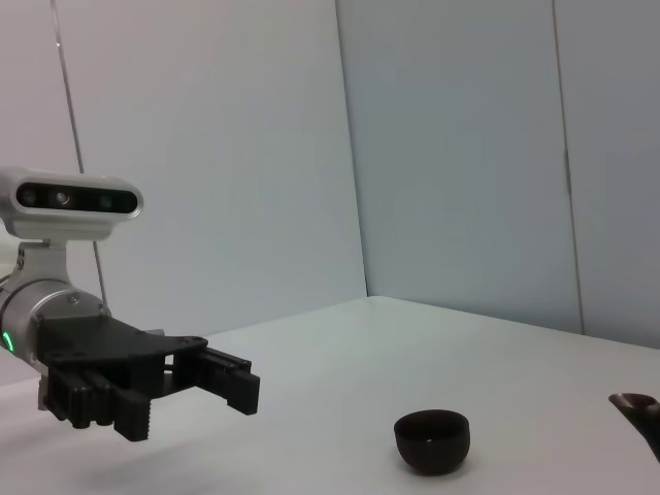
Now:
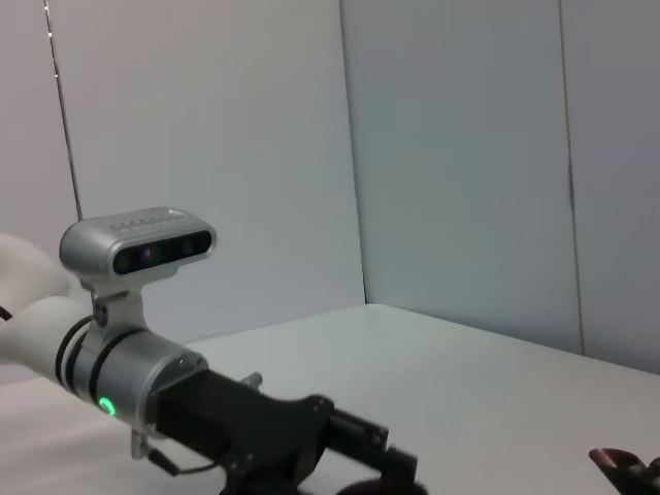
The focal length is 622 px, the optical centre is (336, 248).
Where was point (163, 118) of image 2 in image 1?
[168, 119]
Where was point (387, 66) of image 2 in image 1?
[384, 65]
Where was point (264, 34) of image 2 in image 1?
[264, 36]
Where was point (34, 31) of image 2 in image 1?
[41, 35]
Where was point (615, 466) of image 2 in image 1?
[632, 407]
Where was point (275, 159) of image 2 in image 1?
[277, 158]
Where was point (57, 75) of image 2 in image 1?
[65, 83]
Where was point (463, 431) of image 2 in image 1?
[476, 406]
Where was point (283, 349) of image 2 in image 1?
[292, 341]
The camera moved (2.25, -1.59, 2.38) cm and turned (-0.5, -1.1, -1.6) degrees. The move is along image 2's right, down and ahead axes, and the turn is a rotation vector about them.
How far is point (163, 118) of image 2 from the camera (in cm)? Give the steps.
Match in image 1: (168, 119)
Lens distortion: small
Corrected for the turn = (168, 119) rotated by (0.5, 1.1, 1.6) degrees = (184, 110)
Parallax in x = 184 − 163 = 21 px
Pixels from centre = 184 − 336 = -152 px
Depth = (focal length × move right − pixels from centre × move ahead) ÷ parallax = (622 × 2.25 − (-152) × 2.38) ÷ 21 = (1399.5 − (-361.76)) ÷ 21 = 1761.26 ÷ 21 = 83.9 cm
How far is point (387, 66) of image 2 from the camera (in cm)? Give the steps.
Match in image 1: (384, 65)
Lens distortion: small
Corrected for the turn = (384, 65) rotated by (0.5, 1.1, 1.6) degrees = (401, 60)
Parallax in x = 401 − 387 = 14 px
Pixels from centre = 401 − 336 = 65 px
Depth = (focal length × move right − pixels from centre × move ahead) ÷ parallax = (622 × 2.25 − 65 × 2.38) ÷ 14 = (1399.5 − 154.7) ÷ 14 = 1244.8 ÷ 14 = 88.9 cm
